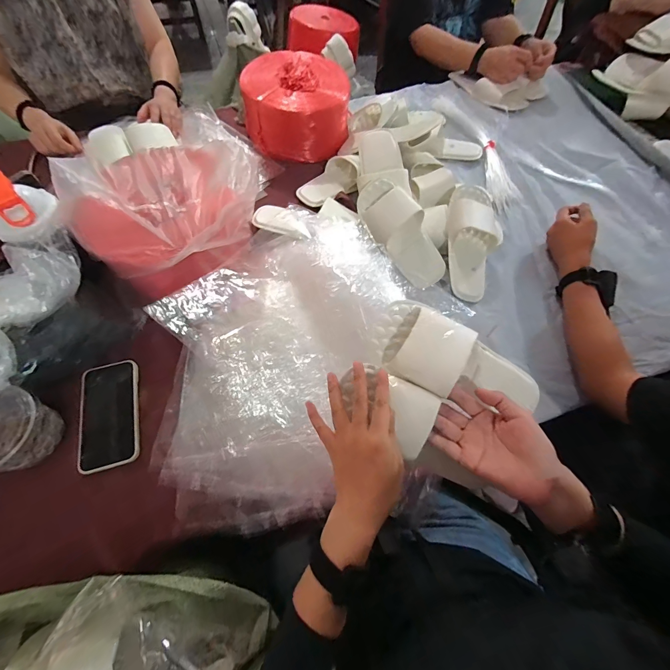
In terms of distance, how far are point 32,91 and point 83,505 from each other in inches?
38.72

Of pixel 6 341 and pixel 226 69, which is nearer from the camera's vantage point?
pixel 6 341

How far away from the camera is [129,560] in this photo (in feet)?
1.31

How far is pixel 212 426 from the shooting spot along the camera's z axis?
1.340 ft

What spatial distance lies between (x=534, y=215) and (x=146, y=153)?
0.80 meters

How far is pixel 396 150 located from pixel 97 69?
0.79 meters

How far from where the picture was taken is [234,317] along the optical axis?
1.422 ft

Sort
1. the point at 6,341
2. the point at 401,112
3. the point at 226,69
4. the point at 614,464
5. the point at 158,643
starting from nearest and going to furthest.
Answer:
the point at 158,643 < the point at 6,341 < the point at 614,464 < the point at 401,112 < the point at 226,69

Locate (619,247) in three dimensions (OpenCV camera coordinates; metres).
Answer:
(0.590, -0.180, 0.636)

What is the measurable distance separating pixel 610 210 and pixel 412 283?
0.51m

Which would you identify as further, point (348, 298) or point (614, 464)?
point (614, 464)

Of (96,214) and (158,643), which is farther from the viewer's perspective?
(96,214)

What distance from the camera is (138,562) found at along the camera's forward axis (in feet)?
1.31

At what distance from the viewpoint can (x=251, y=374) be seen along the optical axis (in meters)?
0.43

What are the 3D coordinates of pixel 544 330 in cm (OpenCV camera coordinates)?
(38.8, -0.8, 57.0)

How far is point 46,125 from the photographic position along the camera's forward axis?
0.70m

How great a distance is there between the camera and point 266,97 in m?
0.67

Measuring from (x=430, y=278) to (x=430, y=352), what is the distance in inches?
11.44

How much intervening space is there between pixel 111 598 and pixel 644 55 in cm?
149.6

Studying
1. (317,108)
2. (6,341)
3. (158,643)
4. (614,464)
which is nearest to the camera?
(158,643)

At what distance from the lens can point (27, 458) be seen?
418 mm

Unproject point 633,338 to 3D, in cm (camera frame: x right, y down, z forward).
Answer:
(55.2, 0.7, 56.8)

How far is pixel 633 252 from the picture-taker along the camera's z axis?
628mm
